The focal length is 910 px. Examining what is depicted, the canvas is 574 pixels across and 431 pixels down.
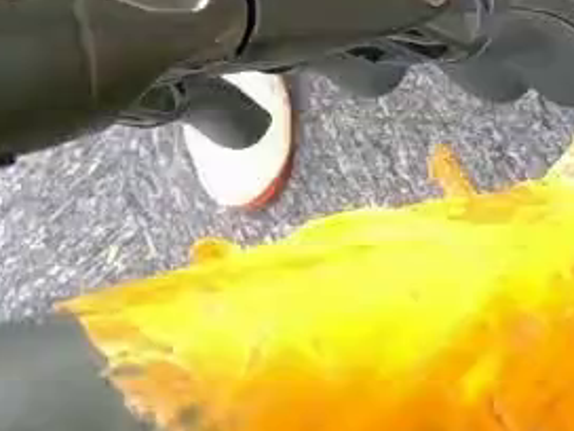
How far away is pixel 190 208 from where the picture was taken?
2.886 feet

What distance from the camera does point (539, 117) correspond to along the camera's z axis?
0.694 metres

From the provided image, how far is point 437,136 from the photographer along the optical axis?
29.16 inches

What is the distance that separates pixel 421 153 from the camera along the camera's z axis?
0.746m

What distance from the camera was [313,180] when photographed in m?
0.803

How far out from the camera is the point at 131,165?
937mm

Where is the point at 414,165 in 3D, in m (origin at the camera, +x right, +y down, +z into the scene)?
(0.106, -0.040, 0.748)

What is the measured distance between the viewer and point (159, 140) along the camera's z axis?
92.1 centimetres

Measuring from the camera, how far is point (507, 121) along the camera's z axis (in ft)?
2.322

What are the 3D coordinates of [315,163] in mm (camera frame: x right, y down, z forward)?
(27, -44, 806)

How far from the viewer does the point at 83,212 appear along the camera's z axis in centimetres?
96.2
